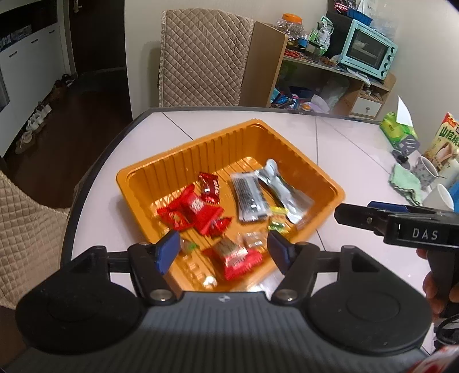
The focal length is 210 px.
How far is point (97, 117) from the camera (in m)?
1.575
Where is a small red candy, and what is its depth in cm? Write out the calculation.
Location: (209, 182)
Edge pixels: (201, 188), (219, 186)
Size in the image = sqrt((219 - 201)^2 + (188 - 186)^2) = 18 px
Real size: about 2.8 cm
Distance from the camera = focal length * real size / size in the image = 210 * 2.8 / 18 = 32.7 cm
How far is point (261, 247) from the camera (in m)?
0.283
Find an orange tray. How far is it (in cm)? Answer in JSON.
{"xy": [149, 184], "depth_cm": 29.4}
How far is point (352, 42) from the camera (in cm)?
83.6
